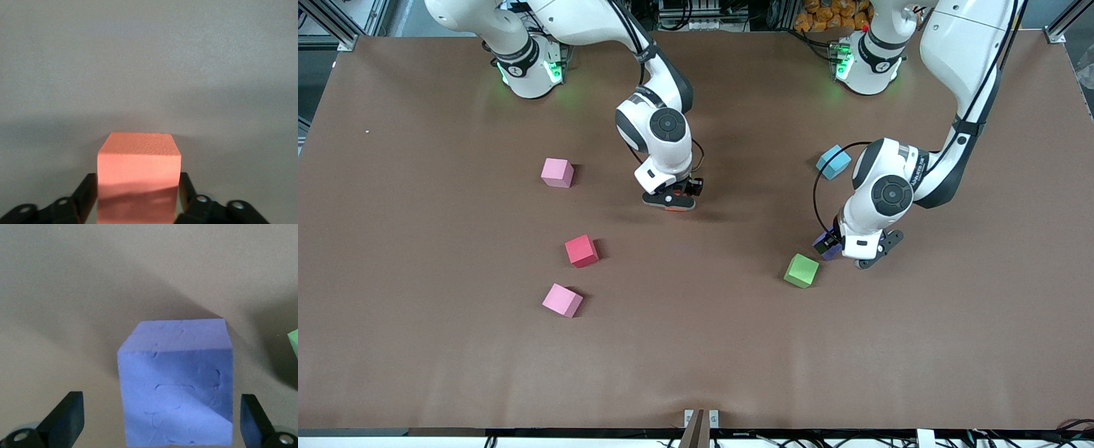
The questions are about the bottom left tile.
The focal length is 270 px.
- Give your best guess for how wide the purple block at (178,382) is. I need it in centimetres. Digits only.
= 6.1
